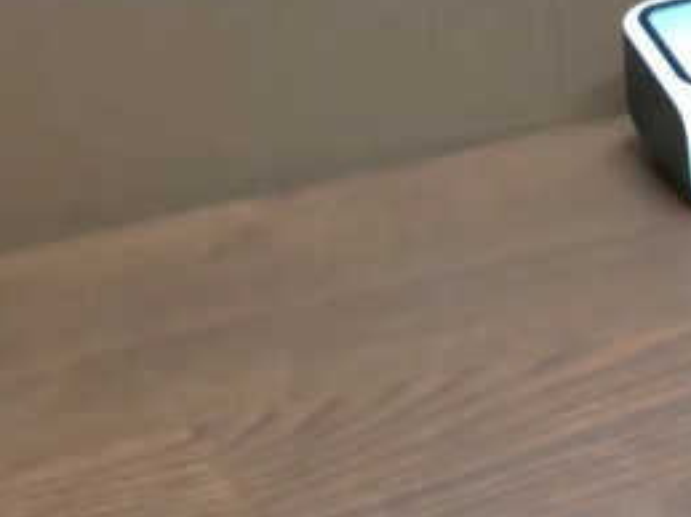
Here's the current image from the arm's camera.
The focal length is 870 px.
> From where this photo was taken, how far away is point [556, 243]?
It's about 48.6 cm away.
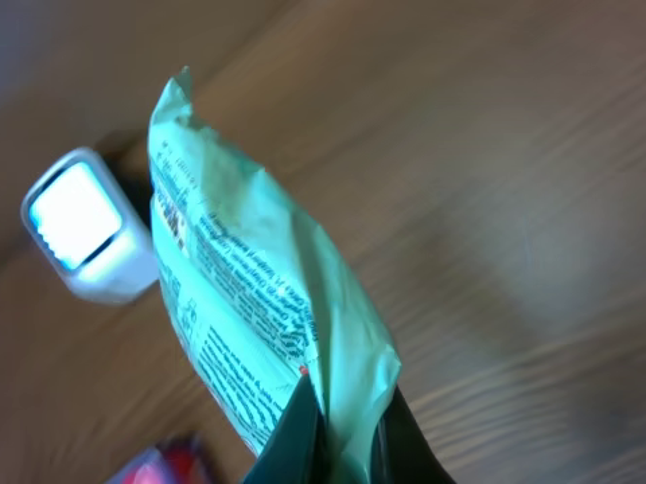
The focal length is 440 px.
> From where this photo was taken, how far away is point [6, 90]?
It's about 39.8 cm away.
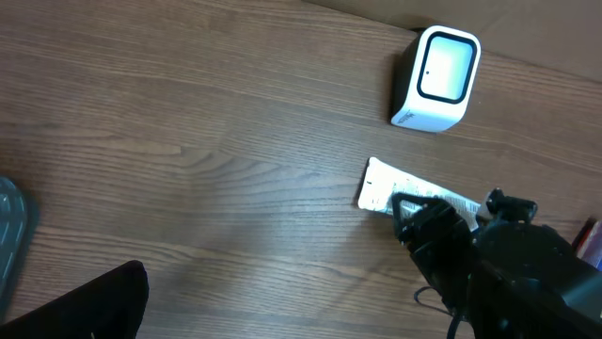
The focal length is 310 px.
> From where this photo was taken, how far away is point [324, 258]?
It's about 41.2 cm away.
